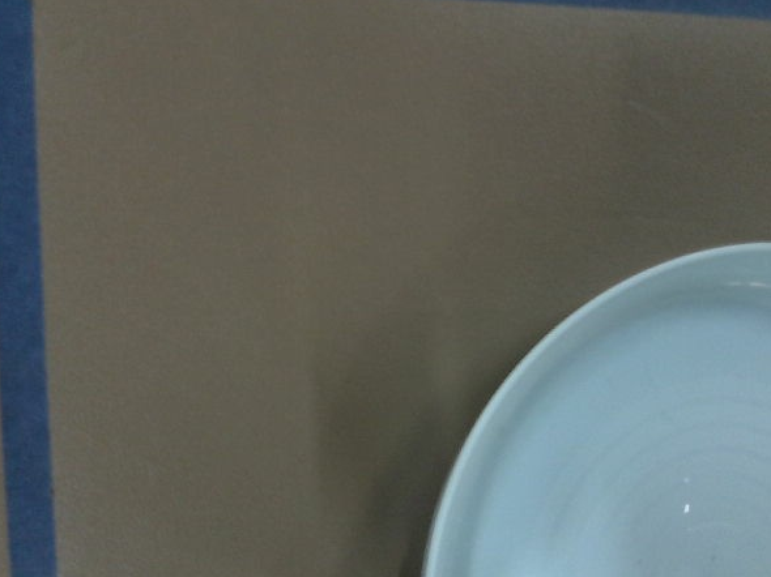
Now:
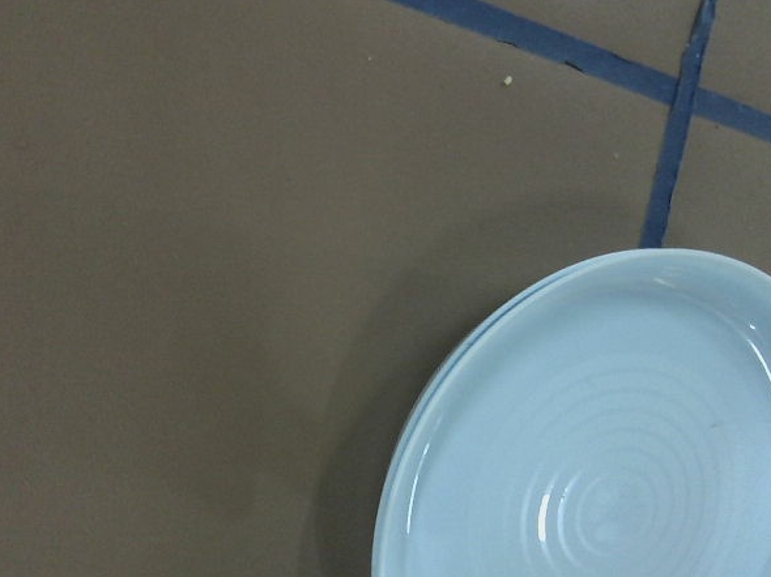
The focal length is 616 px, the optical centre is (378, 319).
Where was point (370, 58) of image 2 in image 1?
out of view
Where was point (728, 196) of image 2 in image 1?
out of view
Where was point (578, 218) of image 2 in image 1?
out of view
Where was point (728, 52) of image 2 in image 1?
out of view
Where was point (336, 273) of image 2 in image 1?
out of view
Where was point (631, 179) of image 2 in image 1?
out of view
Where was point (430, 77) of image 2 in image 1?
out of view
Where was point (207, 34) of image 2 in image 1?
out of view
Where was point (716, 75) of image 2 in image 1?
out of view
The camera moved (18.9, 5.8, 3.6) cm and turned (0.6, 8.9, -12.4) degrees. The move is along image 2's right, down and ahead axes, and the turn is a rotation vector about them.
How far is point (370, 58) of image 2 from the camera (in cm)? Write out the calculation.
Same point in image 1: out of view, so can't triangulate
Depth ≈ 17.5 cm
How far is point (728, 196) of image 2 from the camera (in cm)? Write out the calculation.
Same point in image 1: out of view, so can't triangulate
Depth ≈ 21.9 cm
